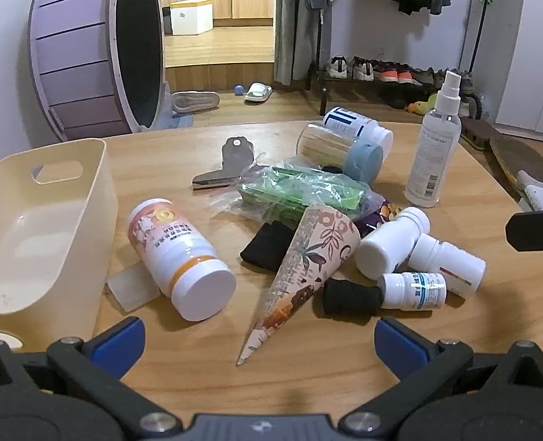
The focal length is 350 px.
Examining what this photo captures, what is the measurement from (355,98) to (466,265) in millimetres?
1961

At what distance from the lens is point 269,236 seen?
0.276 meters

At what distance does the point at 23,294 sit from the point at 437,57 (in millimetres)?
2399

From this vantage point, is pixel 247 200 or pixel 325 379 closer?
pixel 325 379

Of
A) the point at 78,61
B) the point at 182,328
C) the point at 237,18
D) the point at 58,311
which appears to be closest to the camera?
the point at 58,311

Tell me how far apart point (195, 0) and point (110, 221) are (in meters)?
3.215

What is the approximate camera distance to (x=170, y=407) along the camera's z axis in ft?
0.587

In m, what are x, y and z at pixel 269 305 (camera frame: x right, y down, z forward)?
(-0.001, 0.053, 0.217)

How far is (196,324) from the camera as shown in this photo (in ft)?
0.741

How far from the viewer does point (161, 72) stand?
59.87 inches

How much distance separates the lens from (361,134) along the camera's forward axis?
14.13 inches

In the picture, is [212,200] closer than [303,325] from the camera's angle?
No

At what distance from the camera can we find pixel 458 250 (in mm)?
241

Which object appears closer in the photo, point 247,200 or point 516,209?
point 247,200

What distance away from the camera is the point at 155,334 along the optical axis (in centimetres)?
21.7

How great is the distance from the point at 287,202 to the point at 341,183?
0.154 feet

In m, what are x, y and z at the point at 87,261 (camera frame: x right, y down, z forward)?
(-0.122, 0.026, 0.210)

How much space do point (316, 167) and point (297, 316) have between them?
0.166 m

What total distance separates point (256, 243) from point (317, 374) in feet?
0.367

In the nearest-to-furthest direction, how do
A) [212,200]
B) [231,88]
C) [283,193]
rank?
1. [283,193]
2. [212,200]
3. [231,88]

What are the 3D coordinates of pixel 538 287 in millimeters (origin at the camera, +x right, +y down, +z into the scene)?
(247, 57, 250)

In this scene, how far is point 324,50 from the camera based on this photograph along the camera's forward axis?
1.787 meters

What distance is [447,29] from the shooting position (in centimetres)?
179.2
